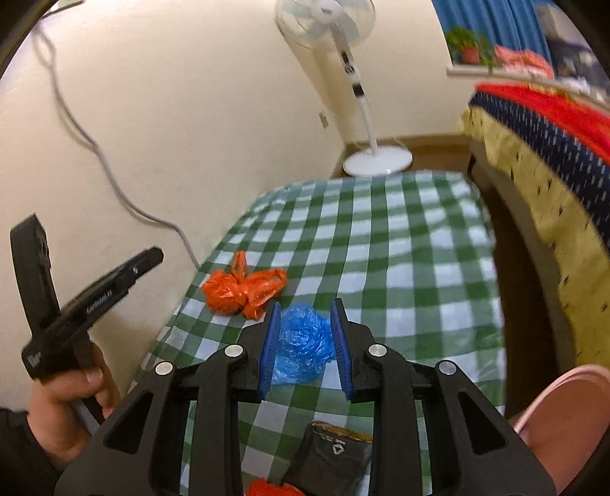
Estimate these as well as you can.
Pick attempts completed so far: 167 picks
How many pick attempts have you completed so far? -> I have completed 167 picks so far.
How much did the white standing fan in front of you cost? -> I can't tell the fan's price from a photo.
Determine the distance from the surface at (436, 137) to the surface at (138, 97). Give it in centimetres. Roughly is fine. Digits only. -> 145
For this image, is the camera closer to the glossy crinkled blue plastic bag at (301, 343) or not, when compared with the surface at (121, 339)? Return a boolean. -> true
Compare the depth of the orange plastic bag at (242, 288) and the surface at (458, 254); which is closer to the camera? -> surface at (458, 254)
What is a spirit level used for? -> It is used to check whether a surface is perfectly horizontal or vertical.
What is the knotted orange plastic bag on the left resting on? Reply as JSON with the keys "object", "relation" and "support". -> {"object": "knotted orange plastic bag", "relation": "on", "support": "table covered with a green and white checked cloth"}
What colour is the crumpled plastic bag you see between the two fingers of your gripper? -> Blue
